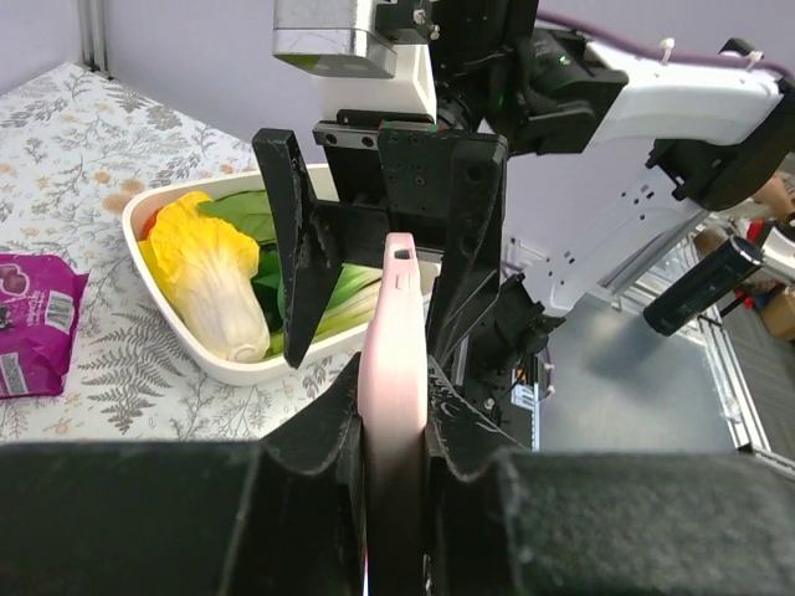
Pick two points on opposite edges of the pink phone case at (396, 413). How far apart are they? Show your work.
True size ≈ 1.3 cm
Endpoints: (359, 413), (426, 413)
Apparent size = 426 - 359 = 67 px
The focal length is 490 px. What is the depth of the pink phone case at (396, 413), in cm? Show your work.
Distance = focal length · true size / apparent size = 490 · 1.3 / 67 = 9.5 cm
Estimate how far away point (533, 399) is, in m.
0.691
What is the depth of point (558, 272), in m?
0.562
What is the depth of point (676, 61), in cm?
35.8
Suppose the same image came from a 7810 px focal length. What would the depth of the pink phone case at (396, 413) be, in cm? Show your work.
Distance = focal length · true size / apparent size = 7810 · 1.3 / 67 = 151.5 cm
